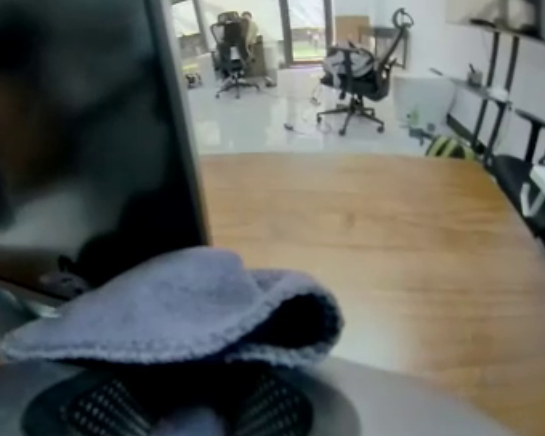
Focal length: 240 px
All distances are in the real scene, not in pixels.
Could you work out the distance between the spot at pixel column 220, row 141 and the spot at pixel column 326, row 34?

It's about 356 cm.

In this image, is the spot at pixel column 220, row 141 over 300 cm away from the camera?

nope

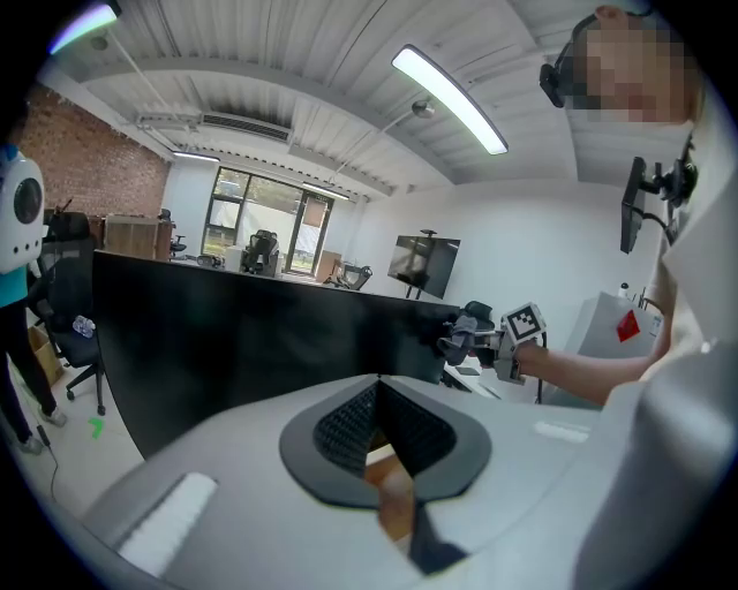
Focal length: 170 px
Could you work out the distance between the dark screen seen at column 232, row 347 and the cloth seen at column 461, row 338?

It's about 41 cm.

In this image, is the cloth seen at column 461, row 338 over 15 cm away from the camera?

yep

